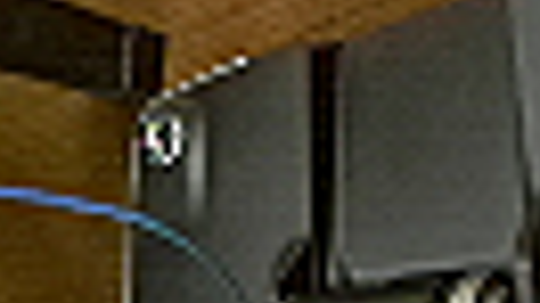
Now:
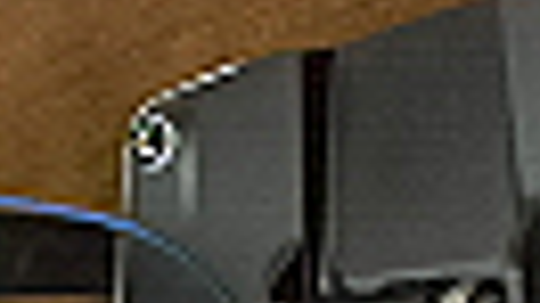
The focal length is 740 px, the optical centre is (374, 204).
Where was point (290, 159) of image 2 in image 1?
[298, 153]
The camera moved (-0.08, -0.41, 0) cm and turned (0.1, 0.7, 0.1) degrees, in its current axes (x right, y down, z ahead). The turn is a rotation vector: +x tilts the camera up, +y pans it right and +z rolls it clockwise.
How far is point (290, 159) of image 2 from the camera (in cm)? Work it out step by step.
In image 1: (298, 153)
Lens distortion: small
Without the rotation = (298, 153) rotated by (-0.1, -0.7, -0.1) degrees = (289, 154)
Shift in y = 154 − 159 = -5 px, too small to triangulate
Estimated depth ≈ 63.9 cm
